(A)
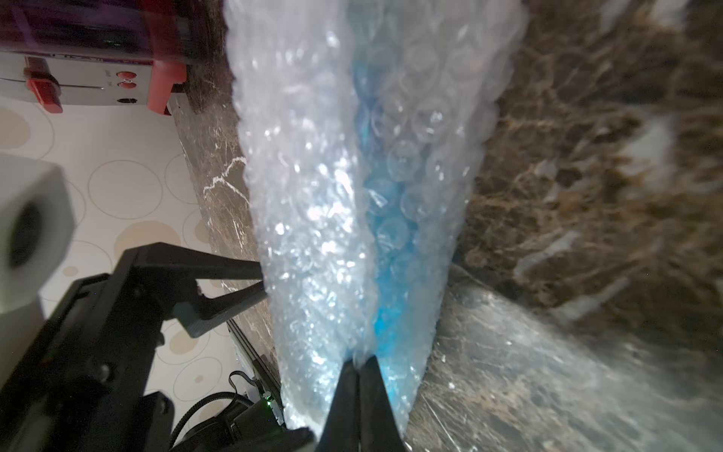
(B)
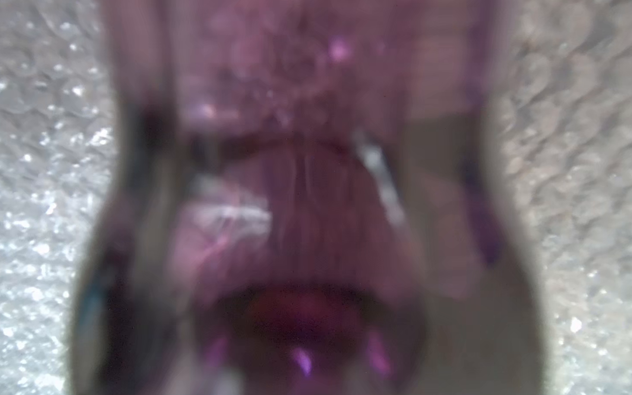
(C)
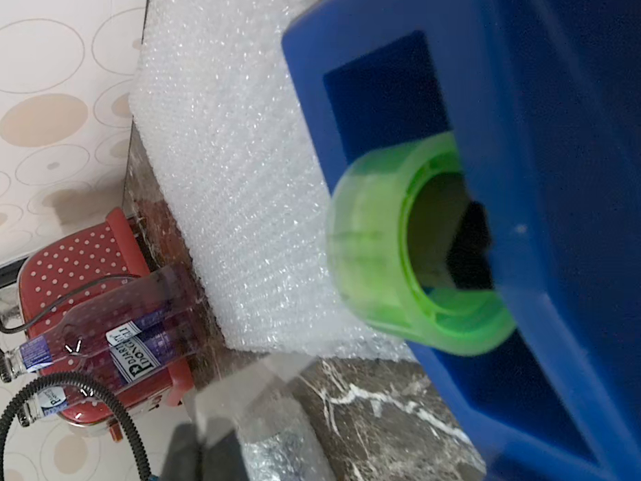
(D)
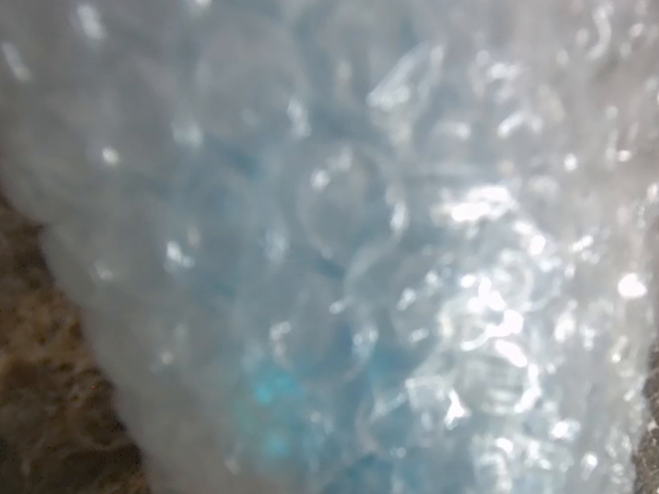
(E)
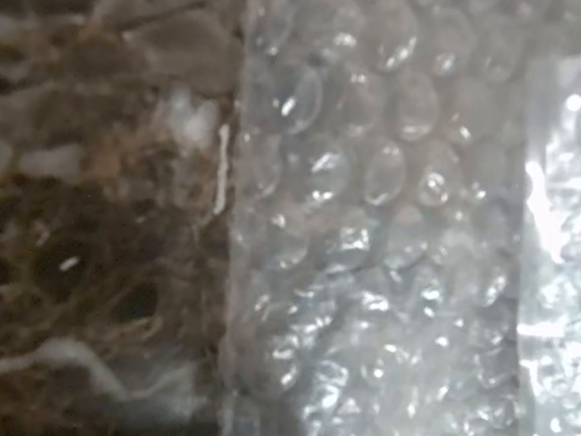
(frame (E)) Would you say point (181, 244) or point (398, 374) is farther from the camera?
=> point (398, 374)
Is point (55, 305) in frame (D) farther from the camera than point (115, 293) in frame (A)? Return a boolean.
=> false
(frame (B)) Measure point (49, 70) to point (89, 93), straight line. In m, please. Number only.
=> 0.011
